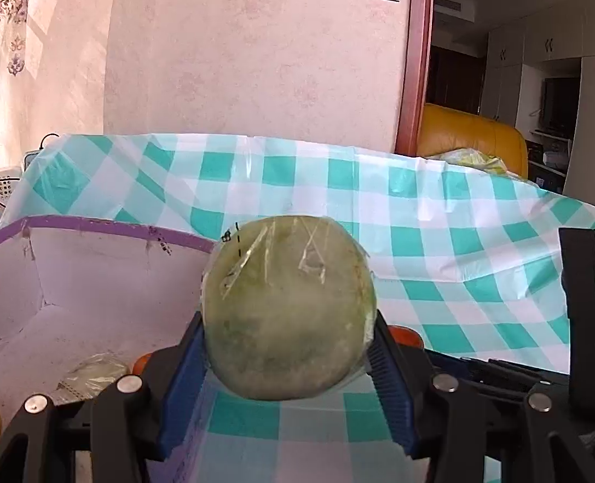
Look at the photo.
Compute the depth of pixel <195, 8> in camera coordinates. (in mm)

818mm

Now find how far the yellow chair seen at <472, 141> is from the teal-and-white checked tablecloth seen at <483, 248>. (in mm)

1133mm

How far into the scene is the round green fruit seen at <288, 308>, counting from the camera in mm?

98mm

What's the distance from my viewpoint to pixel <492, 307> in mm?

443mm

